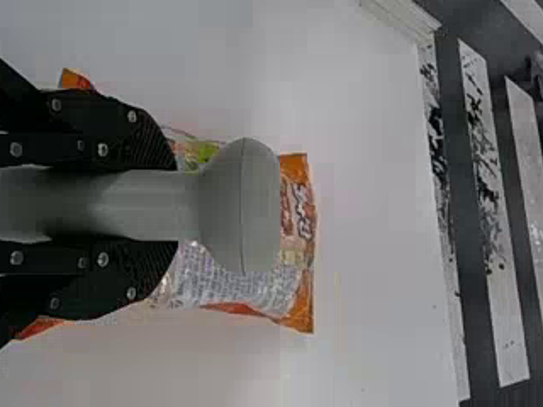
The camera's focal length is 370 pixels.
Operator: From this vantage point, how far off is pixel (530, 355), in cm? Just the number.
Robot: 225.2
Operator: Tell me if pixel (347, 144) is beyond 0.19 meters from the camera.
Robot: Yep.
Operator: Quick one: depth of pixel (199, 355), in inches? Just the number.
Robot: 12.0
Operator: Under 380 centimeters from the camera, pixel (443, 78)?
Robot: Yep.
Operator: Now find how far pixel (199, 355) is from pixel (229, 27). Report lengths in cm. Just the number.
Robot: 32.5
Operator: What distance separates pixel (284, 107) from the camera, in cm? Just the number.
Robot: 41.6
